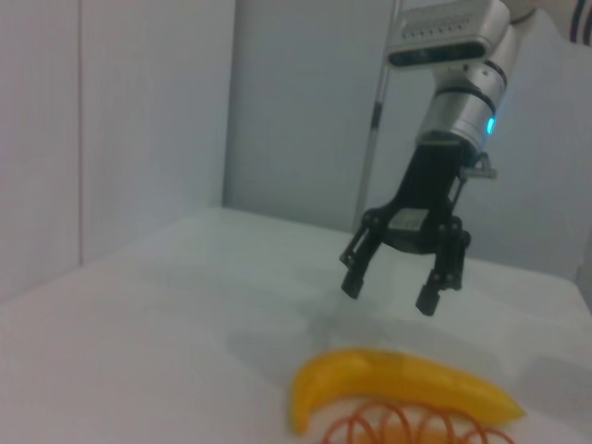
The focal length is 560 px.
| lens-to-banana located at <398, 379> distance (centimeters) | 47.4 |
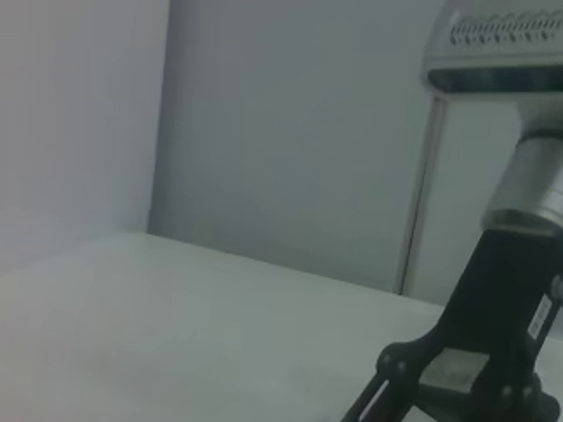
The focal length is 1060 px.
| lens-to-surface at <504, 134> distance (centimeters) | 89.6 |
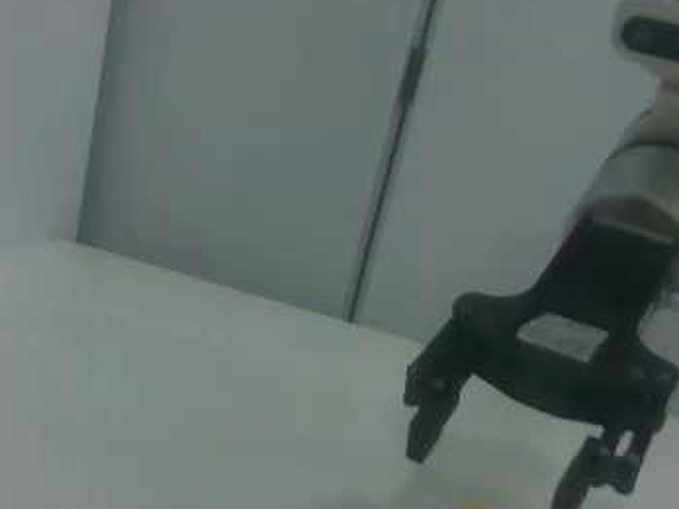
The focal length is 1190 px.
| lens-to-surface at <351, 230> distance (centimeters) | 96.1 |
